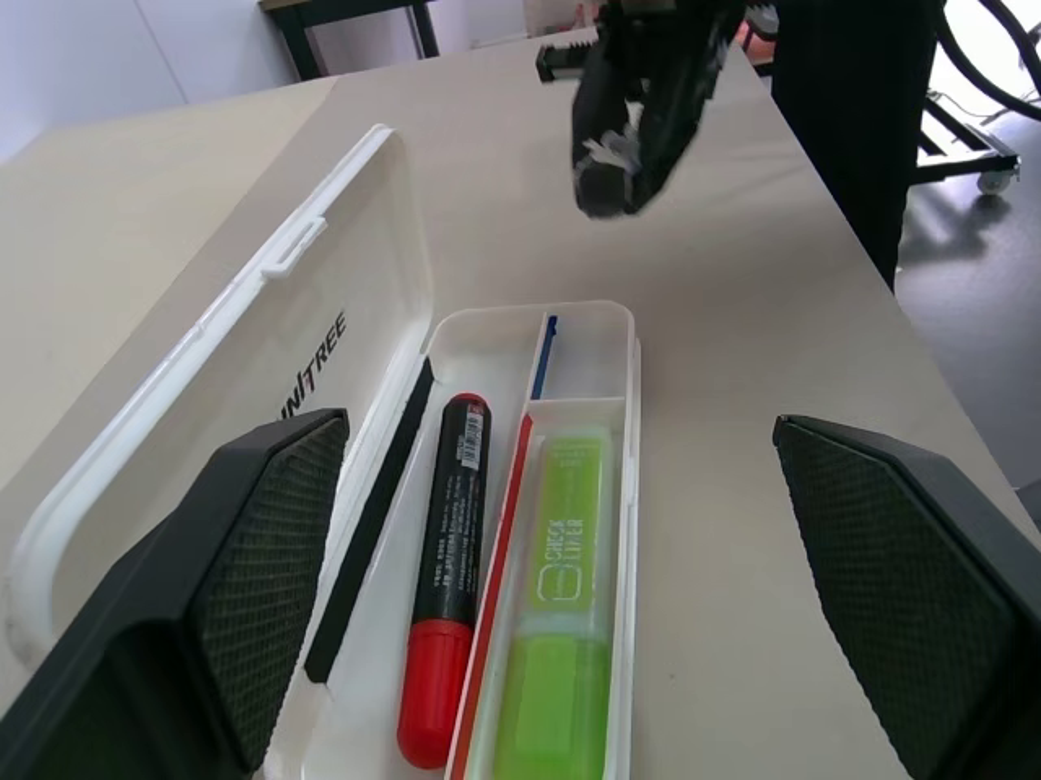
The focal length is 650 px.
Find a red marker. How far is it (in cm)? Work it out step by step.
Position in the image: (441, 600)
Edges: (419, 577), (477, 586)
Span in the image = √((477 − 419)² + (586 − 577)²) = 59 px
Real span ≈ 1.7 cm
Distance = focal length × real span / span in the image = 650 × 1.7 / 59 = 18.7 cm
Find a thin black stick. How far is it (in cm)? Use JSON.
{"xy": [371, 525], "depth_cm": 21.9}
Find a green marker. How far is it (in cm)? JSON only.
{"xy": [561, 639], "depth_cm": 16.4}
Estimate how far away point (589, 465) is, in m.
0.206
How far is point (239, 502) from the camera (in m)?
0.067
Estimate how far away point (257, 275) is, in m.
0.159
